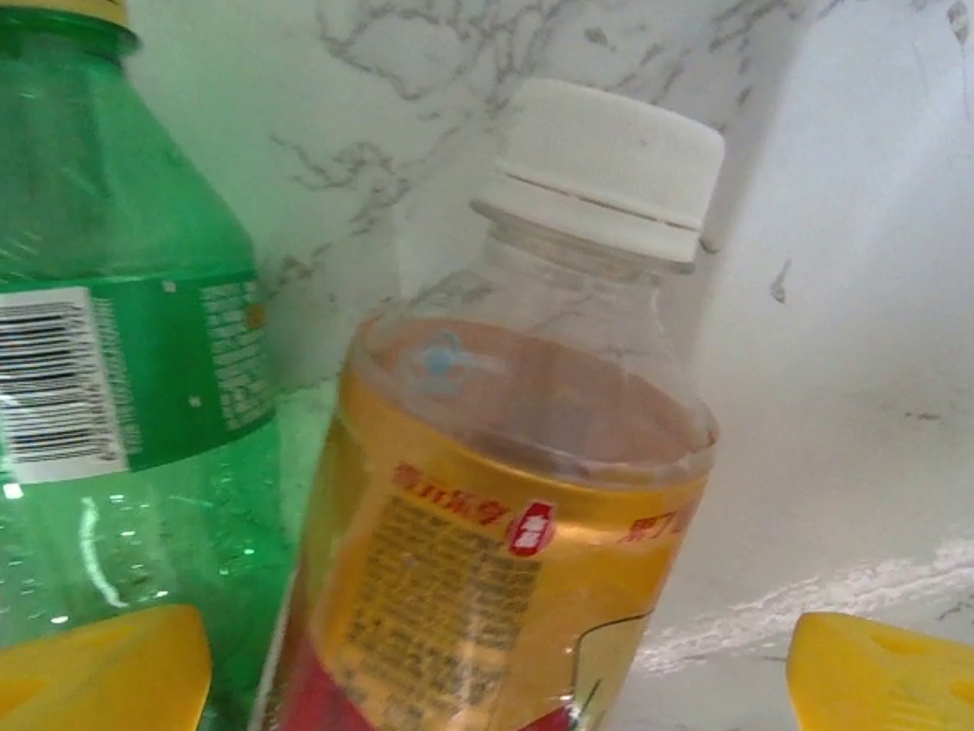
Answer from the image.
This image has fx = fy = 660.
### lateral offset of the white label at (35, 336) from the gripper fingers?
Left by 7.3 cm.

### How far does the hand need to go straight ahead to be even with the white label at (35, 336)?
2.6 cm.

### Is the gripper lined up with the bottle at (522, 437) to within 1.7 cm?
No.

